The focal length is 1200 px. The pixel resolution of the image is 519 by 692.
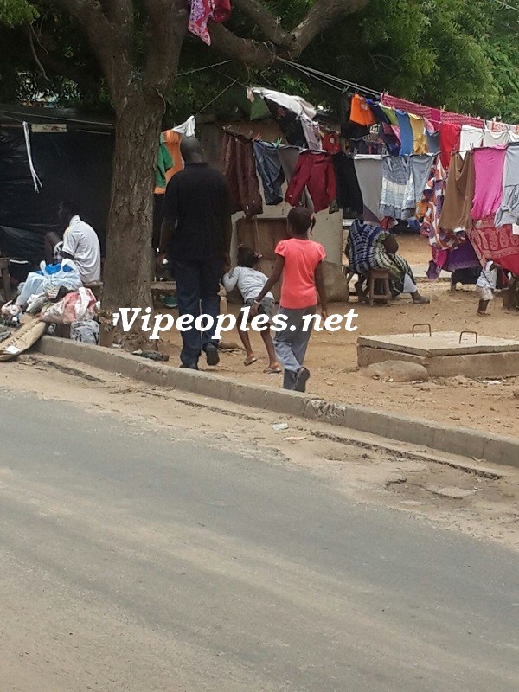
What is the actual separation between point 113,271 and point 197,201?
7.19 ft

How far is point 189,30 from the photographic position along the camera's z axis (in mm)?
12180

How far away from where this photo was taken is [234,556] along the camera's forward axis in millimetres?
5703

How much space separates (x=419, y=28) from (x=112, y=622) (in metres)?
14.5

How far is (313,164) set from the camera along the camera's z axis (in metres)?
15.7

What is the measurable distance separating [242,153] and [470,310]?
4.29m

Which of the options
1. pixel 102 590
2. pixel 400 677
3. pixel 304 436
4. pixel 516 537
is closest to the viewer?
pixel 400 677

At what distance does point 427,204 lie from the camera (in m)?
15.3

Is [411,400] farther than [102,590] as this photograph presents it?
Yes

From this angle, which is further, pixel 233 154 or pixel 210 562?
pixel 233 154

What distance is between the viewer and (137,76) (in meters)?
12.2

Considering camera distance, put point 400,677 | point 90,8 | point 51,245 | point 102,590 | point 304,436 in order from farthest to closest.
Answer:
point 51,245, point 90,8, point 304,436, point 102,590, point 400,677

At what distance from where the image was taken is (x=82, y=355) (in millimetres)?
11633

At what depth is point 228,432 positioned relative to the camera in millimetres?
8617

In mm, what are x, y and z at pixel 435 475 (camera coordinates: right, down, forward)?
(1093, 803, 7430)

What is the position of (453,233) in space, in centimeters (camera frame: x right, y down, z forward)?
(250, -144, 1541)

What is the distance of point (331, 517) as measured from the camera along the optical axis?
254 inches

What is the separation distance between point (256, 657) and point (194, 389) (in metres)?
5.80

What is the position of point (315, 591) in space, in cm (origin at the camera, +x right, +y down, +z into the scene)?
(24, 107, 524)

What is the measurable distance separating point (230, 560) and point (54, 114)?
1285cm

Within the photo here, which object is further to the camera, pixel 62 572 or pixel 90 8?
pixel 90 8

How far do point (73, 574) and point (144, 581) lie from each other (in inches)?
12.7

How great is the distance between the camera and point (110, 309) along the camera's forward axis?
12508mm
